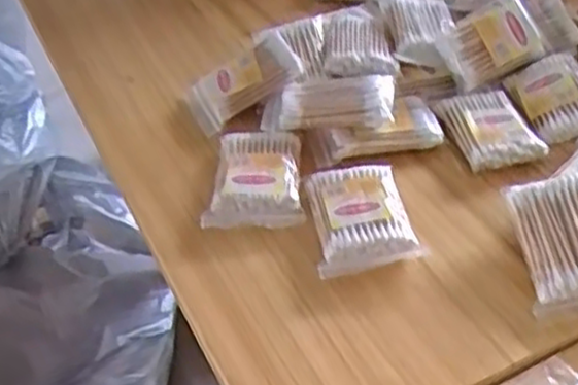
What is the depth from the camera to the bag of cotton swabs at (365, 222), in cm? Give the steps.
Edge pixels: (317, 271), (425, 250)
Actual span parallel to the image plane ≈ 6.9 cm
Span in pixels = √((425 - 317)² + (271 - 250)²) = 110 px
Focal length ≈ 780 px
Distance from the camera = focal length · actual span / span in pixels = 780 · 6.9 / 110 = 48.9 cm
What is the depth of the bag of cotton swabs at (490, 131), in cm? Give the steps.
Edge pixels: (431, 106), (548, 152)
Actual span parallel to the image plane ≈ 8.9 cm
Span in pixels = √((548 - 431)² + (152 - 106)²) = 126 px
Distance from the camera = focal length · actual span / span in pixels = 780 · 8.9 / 126 = 55.1 cm
